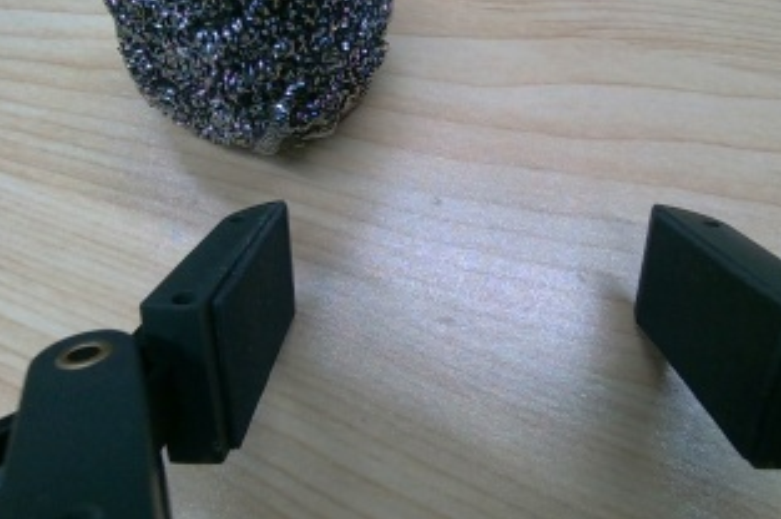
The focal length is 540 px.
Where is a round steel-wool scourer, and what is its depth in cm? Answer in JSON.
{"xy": [250, 3], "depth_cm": 8.9}
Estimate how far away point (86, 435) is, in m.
0.050
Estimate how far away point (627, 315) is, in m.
0.107
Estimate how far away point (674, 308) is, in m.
0.082
